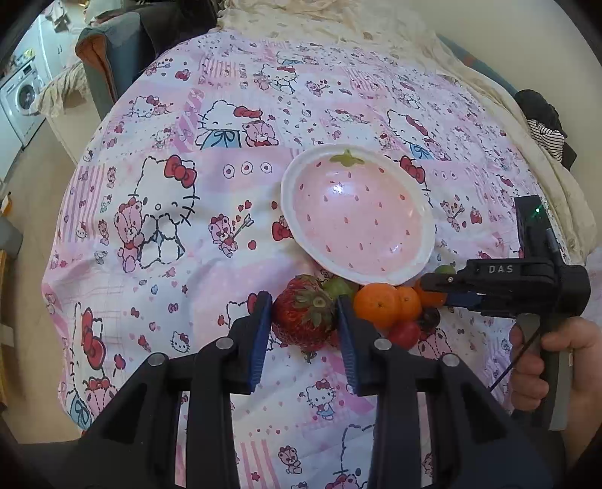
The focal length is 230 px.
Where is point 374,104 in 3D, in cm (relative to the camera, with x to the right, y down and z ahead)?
(14.7, -27.7, 39.6)

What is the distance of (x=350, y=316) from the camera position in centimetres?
9.6

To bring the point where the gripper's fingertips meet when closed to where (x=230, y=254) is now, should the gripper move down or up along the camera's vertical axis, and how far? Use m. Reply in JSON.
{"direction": "up", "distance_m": 0.022}

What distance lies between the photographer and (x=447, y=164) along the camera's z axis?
345 millimetres

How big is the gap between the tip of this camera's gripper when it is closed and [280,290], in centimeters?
8.2

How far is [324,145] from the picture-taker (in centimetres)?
28.9

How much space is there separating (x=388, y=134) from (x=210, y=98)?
29.8 centimetres

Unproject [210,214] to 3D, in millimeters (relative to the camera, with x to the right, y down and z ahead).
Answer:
(-99, -29, 236)

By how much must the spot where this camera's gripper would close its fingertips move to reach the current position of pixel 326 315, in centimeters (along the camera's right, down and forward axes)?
(1.1, 0.0, -2.5)

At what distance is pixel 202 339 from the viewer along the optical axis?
0.171 metres

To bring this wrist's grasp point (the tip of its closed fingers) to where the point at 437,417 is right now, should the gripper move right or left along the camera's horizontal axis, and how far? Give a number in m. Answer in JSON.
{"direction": "right", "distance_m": 0.040}

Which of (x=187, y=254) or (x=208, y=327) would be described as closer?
(x=208, y=327)

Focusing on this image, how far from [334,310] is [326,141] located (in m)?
0.265

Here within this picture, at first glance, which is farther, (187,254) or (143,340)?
(187,254)

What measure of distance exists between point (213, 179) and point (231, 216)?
49 mm

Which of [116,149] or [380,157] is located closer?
[116,149]

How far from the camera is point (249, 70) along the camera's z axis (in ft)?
1.232

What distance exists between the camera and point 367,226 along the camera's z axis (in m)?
0.278

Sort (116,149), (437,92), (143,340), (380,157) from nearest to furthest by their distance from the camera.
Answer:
1. (143,340)
2. (116,149)
3. (380,157)
4. (437,92)

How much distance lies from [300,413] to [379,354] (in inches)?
5.09

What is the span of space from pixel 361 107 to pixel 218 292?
0.403 m

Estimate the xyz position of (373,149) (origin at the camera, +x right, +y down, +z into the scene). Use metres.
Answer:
(0.107, -0.137, 0.318)

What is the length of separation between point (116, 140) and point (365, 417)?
41.8 centimetres

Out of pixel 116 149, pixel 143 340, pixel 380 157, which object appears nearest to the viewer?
pixel 143 340

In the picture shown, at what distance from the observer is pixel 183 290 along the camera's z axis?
0.178 metres

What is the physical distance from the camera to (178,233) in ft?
0.708

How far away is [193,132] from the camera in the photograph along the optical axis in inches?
10.16
